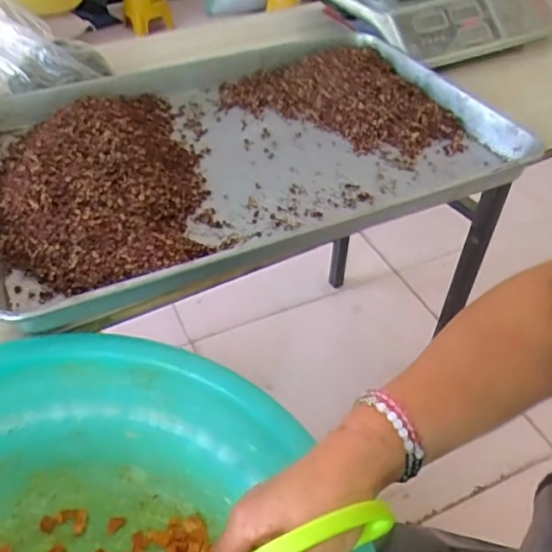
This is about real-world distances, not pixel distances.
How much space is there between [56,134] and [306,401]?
976 millimetres

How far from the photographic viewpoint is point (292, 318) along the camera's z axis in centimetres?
146.4

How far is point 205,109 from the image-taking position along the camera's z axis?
30.71 inches

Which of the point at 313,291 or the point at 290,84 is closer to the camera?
the point at 290,84

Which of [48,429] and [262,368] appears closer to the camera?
[48,429]

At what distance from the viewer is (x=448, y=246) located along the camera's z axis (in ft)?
5.752

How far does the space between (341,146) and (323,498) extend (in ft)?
1.666

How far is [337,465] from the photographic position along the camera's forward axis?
0.327 meters

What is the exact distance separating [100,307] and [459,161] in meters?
0.464

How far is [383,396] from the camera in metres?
0.362

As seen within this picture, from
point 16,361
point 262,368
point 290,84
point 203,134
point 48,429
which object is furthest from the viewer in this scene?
point 262,368

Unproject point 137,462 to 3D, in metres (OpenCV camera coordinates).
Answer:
(-0.134, 0.181, 0.547)

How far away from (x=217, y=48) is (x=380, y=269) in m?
0.795

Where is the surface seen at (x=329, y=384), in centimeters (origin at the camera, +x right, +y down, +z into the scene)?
(13.5, 27.6, 144.4)

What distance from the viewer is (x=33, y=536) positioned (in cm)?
52.1

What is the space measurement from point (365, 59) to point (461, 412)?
61.3cm

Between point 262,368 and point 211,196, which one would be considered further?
point 262,368

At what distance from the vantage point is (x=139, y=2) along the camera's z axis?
2.530m

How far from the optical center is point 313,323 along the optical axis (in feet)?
4.814

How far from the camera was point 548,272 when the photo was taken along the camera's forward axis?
1.346 ft

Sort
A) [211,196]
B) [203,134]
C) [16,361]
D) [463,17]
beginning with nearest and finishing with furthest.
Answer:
[16,361] < [211,196] < [203,134] < [463,17]

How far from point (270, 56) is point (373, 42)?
0.519 feet

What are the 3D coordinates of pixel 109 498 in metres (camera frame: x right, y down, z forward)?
(-0.162, 0.218, 0.552)
